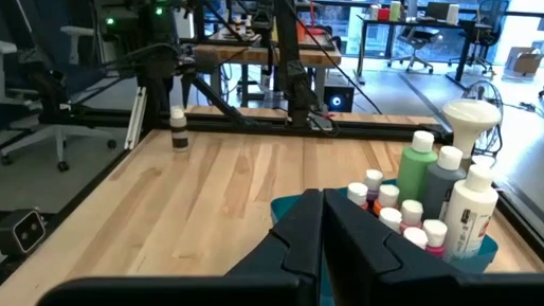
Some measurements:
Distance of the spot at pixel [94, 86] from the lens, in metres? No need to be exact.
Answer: That's 3.43 m.
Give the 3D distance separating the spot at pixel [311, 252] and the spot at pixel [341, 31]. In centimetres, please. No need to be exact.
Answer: Straight line: 439 cm.
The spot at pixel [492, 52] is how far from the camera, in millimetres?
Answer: It's 4243 mm away.
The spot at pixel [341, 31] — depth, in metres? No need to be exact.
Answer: It's roughly 4.11 m from the lens.
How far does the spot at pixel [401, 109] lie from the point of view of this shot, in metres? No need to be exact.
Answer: The spot at pixel [401, 109] sits about 3.14 m away.
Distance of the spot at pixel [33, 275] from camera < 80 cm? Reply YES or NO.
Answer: YES
